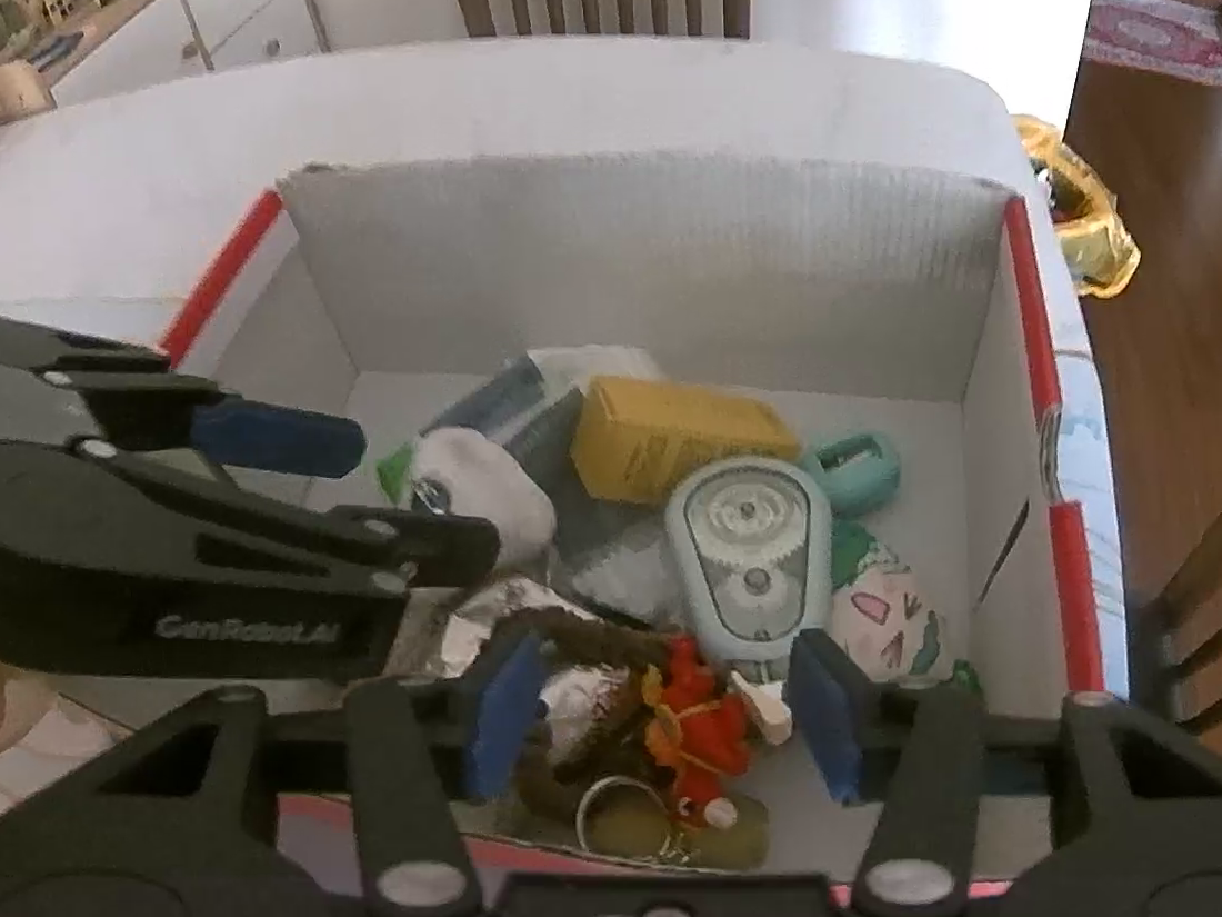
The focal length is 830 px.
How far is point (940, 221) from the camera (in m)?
0.258
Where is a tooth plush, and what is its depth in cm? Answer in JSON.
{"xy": [477, 490], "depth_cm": 24.0}
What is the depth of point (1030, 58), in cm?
112.3
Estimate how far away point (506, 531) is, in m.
0.236
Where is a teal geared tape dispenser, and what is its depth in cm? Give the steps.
Location: (749, 557)
Edges: (677, 568), (830, 568)
Size in pixels = 830 - 677 = 153 px
Actual size ~ 4.3 cm
Depth = focal length * actual size / size in pixels = 830 * 4.3 / 153 = 23.3 cm
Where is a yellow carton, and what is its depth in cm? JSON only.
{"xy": [677, 435], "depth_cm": 25.9}
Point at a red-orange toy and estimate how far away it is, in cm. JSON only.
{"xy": [699, 713], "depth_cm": 20.7}
